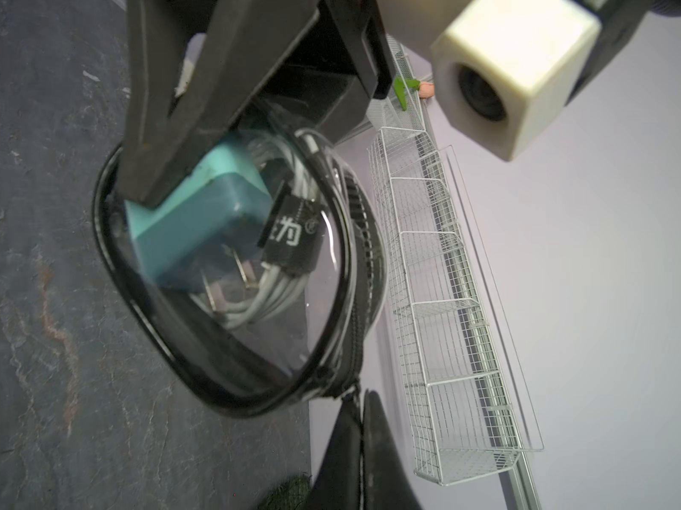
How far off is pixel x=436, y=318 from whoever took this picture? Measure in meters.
Its depth is about 0.556 meters.
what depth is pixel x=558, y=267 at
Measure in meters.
The camera is 0.463 meters from pixel x=558, y=267.
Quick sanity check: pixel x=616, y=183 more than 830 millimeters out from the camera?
no
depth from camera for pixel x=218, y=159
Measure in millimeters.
Roughly 77 millimeters.
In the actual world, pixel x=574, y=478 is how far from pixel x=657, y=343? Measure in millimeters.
Somewhere around 212 millimeters.
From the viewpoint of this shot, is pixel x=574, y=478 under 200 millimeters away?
no
